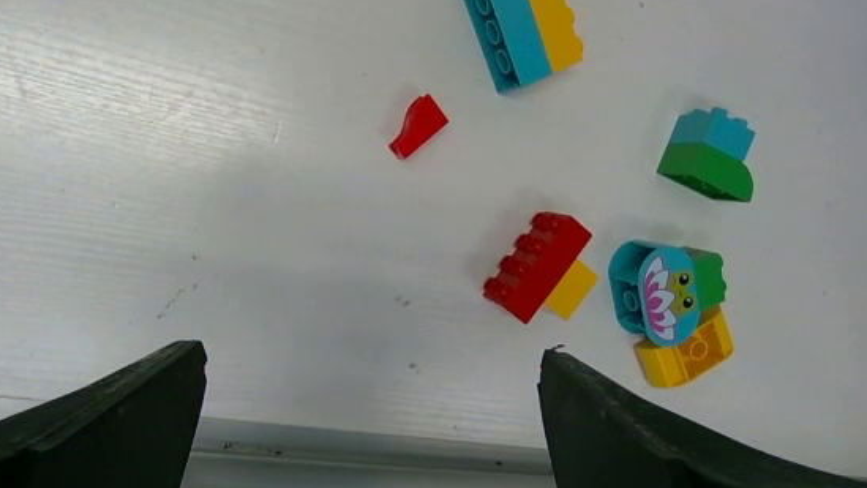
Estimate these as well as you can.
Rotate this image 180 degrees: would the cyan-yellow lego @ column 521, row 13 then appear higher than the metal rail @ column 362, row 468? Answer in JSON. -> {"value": "no"}
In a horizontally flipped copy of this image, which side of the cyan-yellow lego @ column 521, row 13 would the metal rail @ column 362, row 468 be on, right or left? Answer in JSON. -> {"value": "right"}
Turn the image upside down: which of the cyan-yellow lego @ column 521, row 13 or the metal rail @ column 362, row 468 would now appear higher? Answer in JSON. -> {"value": "the metal rail"}
